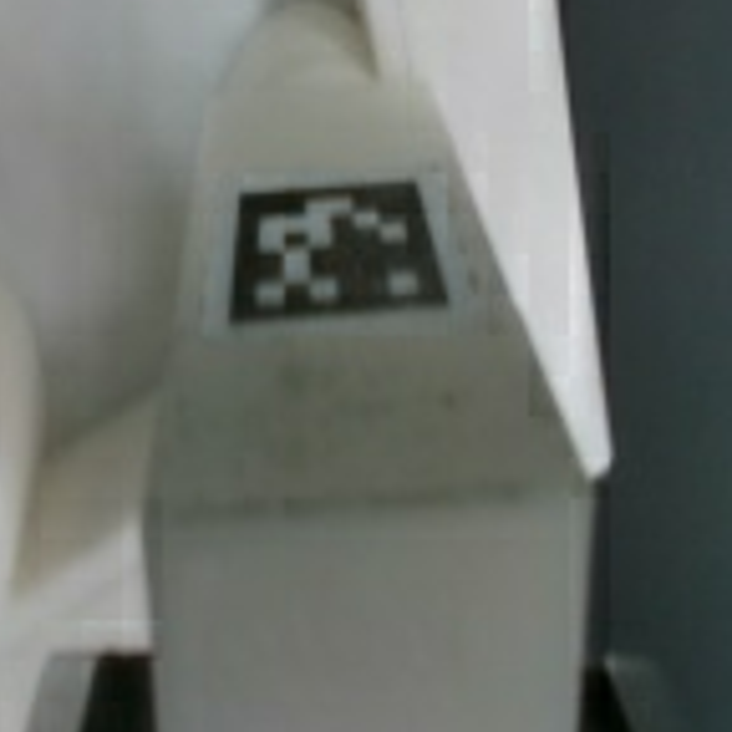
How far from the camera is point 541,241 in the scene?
0.123m

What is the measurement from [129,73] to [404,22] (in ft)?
0.165

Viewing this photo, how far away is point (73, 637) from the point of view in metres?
0.130

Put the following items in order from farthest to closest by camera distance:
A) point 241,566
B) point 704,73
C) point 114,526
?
point 704,73 → point 114,526 → point 241,566

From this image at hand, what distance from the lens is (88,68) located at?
131 millimetres

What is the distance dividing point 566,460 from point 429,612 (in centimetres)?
1.3

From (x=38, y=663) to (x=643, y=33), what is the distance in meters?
0.121

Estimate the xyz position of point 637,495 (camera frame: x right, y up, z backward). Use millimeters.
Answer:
(55, -15, -172)

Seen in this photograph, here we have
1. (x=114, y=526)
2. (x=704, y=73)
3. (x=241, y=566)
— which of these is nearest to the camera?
(x=241, y=566)

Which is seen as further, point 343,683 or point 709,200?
point 709,200

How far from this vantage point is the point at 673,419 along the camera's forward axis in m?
0.169

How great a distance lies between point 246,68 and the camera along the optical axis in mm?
128

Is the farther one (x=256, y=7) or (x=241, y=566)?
(x=256, y=7)

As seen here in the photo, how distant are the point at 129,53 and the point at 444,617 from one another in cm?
9.1

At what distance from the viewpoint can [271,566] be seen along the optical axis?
6.2cm

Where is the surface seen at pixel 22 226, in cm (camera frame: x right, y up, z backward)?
(-6.0, 1.4, -13.6)

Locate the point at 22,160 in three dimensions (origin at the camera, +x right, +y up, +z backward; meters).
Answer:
(-0.059, 0.020, -0.133)

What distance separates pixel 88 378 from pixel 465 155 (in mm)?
73

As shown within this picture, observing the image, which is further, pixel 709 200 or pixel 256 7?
pixel 709 200

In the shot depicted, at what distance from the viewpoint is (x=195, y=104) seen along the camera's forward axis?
0.136m

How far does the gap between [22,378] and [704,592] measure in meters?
0.141

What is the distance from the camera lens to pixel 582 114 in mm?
149

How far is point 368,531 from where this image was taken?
0.062m
